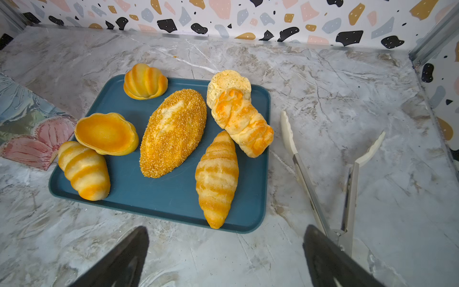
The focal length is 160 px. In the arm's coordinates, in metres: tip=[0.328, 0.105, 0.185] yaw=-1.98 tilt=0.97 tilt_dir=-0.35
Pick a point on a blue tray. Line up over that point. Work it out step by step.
Blue tray: pixel (163, 197)
Spot straight below the gripper: (232, 234)
Error right in the image ≈ -0.115 m
Error up in the image ≈ 0.051 m
Image right, in the arm's axes = (cos(yaw), sin(yaw)) = (cos(-1.98), sin(-1.98)) = (-0.398, -0.917)
Image up, in the arm's axes = (-sin(yaw), cos(yaw)) = (0.917, -0.398)
Move = error right × image right + error up × image up = -0.115 × (-0.398, -0.917) + 0.051 × (0.917, -0.398) = (0.093, 0.085) m
New position = tip + move = (0.328, 0.105) + (0.093, 0.085) = (0.421, 0.190) m
Length of the move = √(0.093² + 0.085²) = 0.126 m
Lined up to begin with (within 0.02 m)? 0.126 ≥ 0.02, so no
